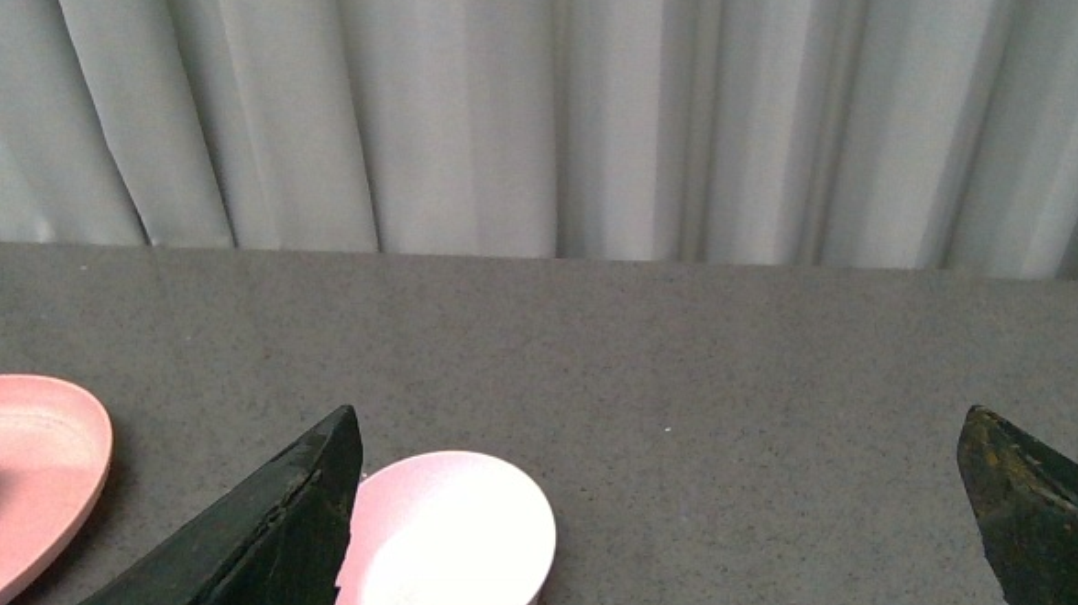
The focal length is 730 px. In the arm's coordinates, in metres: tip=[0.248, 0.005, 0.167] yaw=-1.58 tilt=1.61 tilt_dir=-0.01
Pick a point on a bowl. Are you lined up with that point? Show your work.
Bowl: pixel (442, 560)
Going straight down, the gripper lands: below the picture
Error right in the picture ≈ -0.097 m
Error up in the picture ≈ 0.210 m
Picture right, in the arm's axes = (cos(yaw), sin(yaw)) = (cos(-1.58), sin(-1.58)) = (-0.009, -1.000)
Picture up, in the arm's axes = (-sin(yaw), cos(yaw)) = (1.000, -0.009)
Move = error right × picture right + error up × picture up = -0.097 × (-0.009, -1.000) + 0.210 × (1.000, -0.009) = (0.211, 0.095) m
Target = tip + move = (0.248, 0.005) + (0.211, 0.095) = (0.459, 0.100) m
Distance to move = √(0.211² + 0.095²) = 0.231 m
Lined up (within 0.02 m)? 0.231 ≥ 0.02, so no
